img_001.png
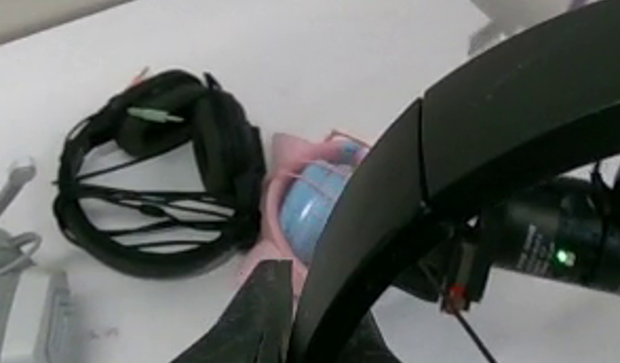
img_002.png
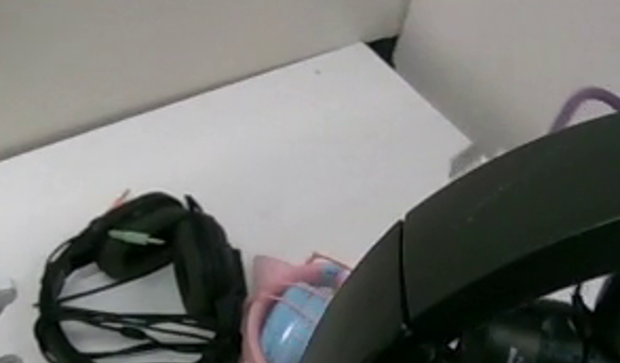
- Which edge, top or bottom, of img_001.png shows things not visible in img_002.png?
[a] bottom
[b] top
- a
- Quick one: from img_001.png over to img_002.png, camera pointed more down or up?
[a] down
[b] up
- b
